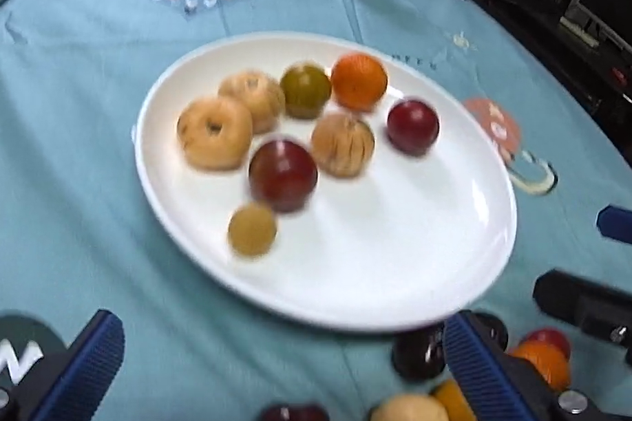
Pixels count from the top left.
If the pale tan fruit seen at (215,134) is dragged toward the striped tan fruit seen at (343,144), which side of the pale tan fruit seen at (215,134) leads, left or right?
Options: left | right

right

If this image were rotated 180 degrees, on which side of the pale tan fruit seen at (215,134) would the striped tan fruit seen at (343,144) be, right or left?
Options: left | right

left

